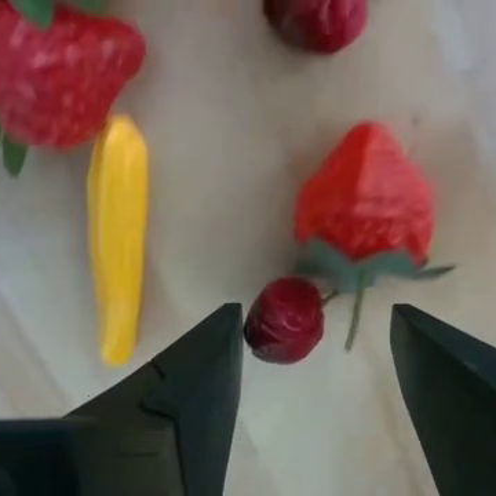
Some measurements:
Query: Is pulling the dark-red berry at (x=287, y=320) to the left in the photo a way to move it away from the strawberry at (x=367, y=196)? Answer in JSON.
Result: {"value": "yes"}
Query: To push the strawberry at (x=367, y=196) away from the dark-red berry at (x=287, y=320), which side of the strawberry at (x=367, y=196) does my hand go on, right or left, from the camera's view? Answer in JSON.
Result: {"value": "left"}
